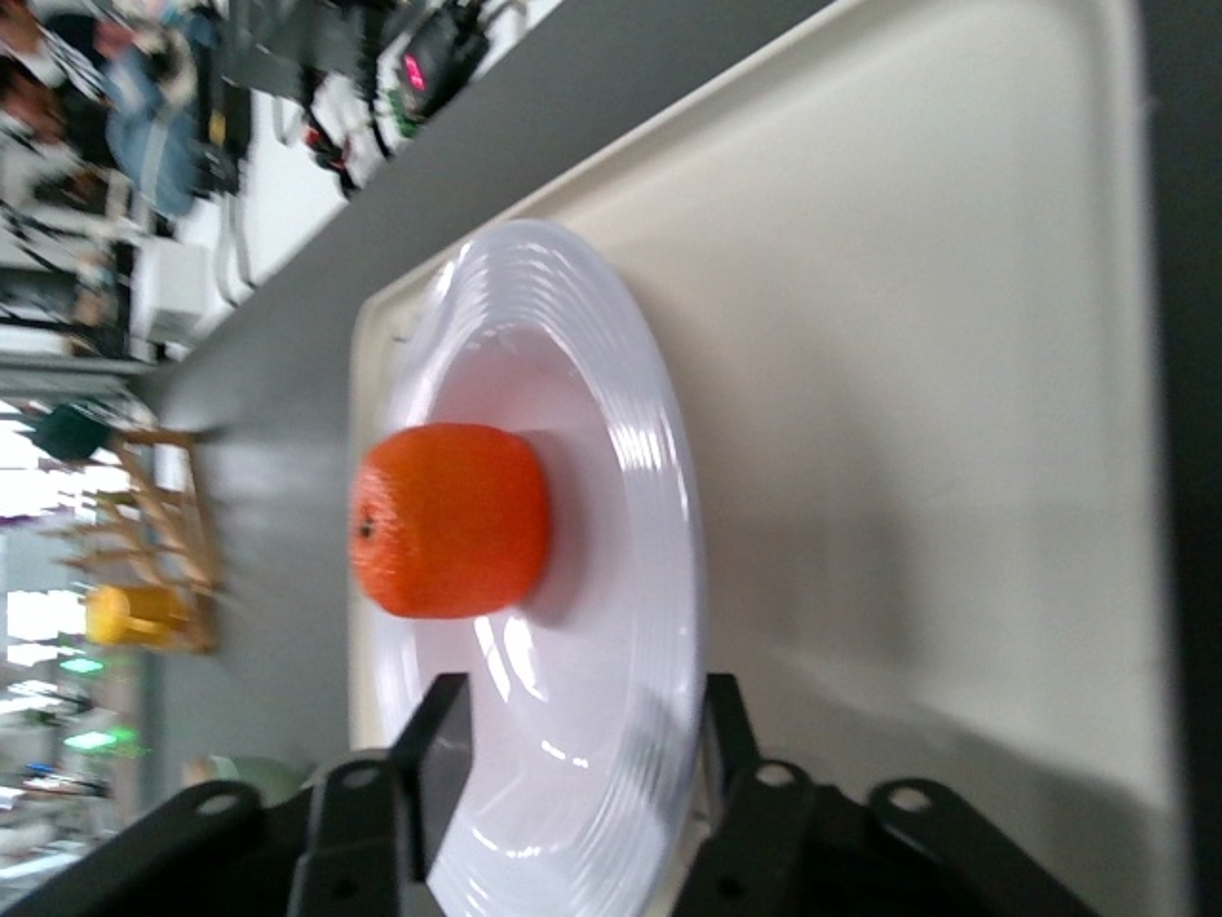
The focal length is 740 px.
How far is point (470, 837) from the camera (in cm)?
24.4
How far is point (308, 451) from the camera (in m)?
0.534
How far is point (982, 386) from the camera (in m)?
0.143
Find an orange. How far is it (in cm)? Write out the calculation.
Pixel: (451, 526)
Edges: (350, 520), (548, 520)
Size in the image = 548 - 350 = 198 px
Actual size ≈ 6.4 cm
Distance = focal length * actual size / size in the image = 740 * 6.4 / 198 = 23.9 cm
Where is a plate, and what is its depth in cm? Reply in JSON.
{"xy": [541, 381], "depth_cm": 24.3}
